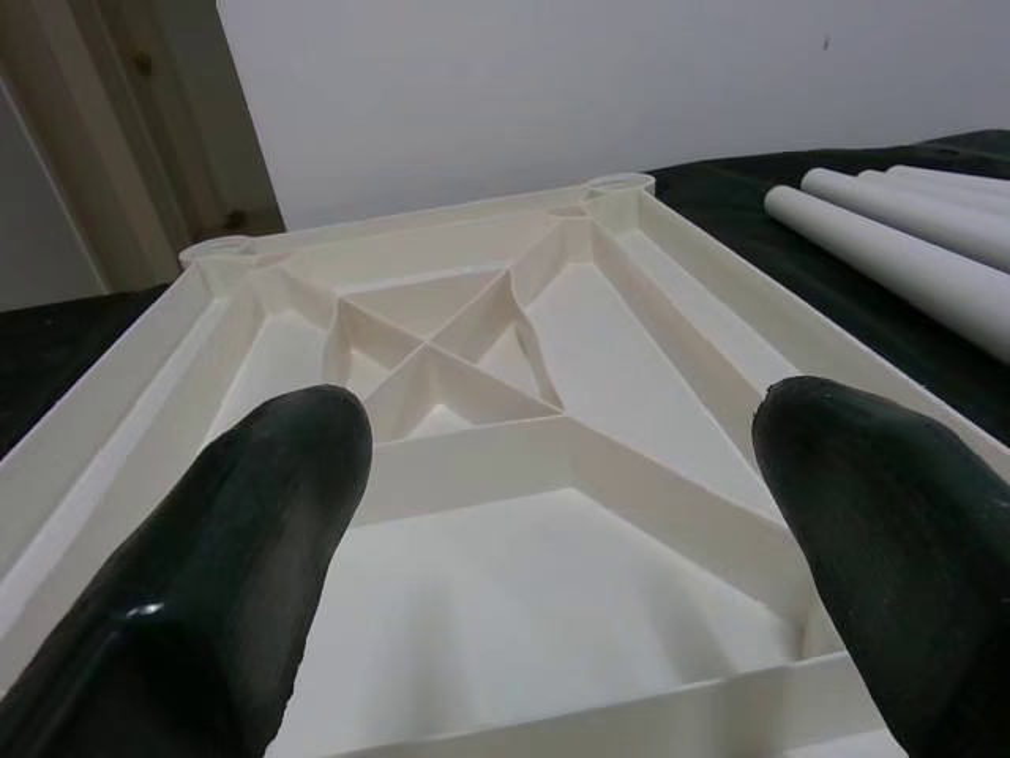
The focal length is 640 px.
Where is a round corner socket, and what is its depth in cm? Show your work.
Location: (237, 245)
Endpoints: (178, 256), (254, 243)
Apparent size = √((254 − 178)² + (256 − 243)²) = 77 px
Physical size ≈ 5.0 cm
Distance = focal length × physical size / apparent size = 640 × 5.0 / 77 = 41.6 cm
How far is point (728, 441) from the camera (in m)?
0.235
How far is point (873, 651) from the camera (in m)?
0.073
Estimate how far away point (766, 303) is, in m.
0.292
